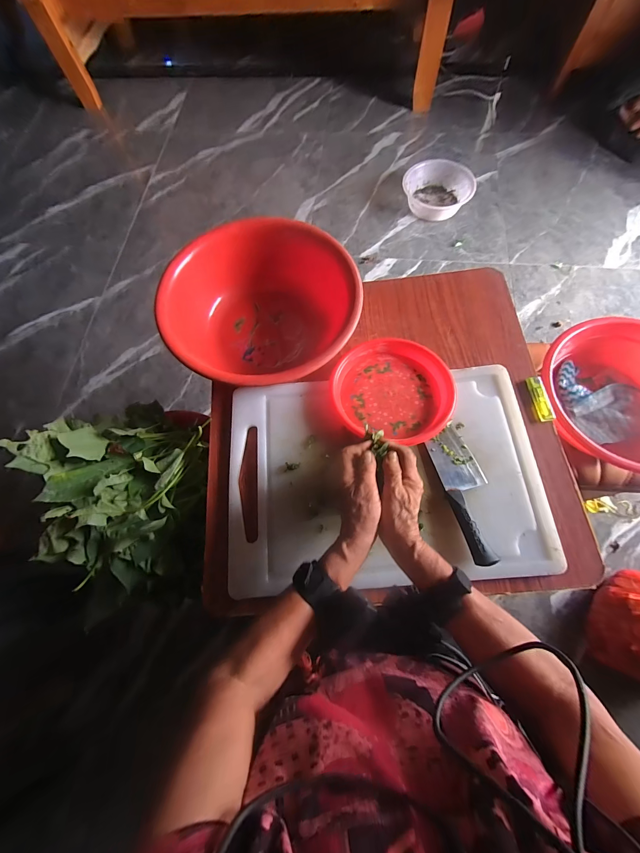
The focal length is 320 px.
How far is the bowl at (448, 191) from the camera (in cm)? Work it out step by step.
Endpoints: (402, 188), (476, 188)
Physical span ≈ 30.0 cm
Span in pixels = 476 − 402 = 74 px
Distance = focal length × physical span ÷ span in pixels = 320 × 30.0 ÷ 74 = 129.7 cm
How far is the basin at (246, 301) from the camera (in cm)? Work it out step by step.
Endpoints: (154, 301), (363, 301)
Physical span ≈ 36.6 cm
Span in pixels = 363 − 154 = 209 px
Distance = focal length × physical span ÷ span in pixels = 320 × 36.6 ÷ 209 = 56.0 cm
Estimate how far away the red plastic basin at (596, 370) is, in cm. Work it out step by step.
Endpoints: (618, 316), (618, 469)
Physical span ≈ 29.2 cm
Span in pixels = 469 − 316 = 153 px
Distance = focal length × physical span ÷ span in pixels = 320 × 29.2 ÷ 153 = 61.1 cm
